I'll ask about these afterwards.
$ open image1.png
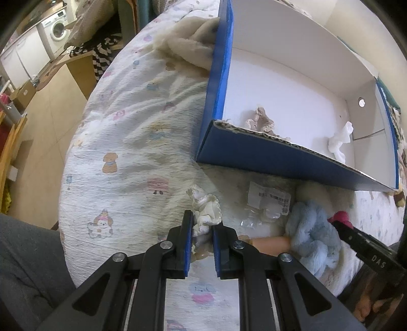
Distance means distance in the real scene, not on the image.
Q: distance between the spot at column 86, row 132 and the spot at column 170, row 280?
20.9 cm.
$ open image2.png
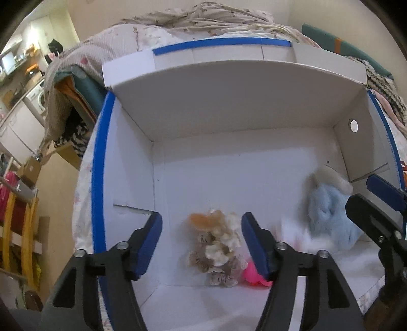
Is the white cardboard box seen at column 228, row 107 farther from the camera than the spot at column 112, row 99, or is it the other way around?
The white cardboard box seen at column 228, row 107.
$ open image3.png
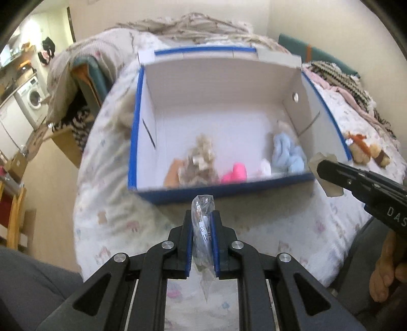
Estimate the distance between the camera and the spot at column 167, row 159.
29.1 cm.
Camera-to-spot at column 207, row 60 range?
23.2 cm.
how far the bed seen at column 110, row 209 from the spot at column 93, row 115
47.8 cm.
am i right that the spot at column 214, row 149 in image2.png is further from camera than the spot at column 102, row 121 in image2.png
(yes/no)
Yes.
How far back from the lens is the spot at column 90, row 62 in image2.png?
27.2 cm.
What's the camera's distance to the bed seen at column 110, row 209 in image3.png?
24.2 cm.
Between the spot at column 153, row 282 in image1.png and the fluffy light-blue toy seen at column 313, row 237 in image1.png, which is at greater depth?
The fluffy light-blue toy seen at column 313, row 237 in image1.png.
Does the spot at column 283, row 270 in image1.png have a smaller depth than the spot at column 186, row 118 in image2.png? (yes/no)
Yes.
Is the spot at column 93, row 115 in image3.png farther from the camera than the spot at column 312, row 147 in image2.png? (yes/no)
Yes.
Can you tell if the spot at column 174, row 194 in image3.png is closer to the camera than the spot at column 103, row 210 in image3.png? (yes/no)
Yes.
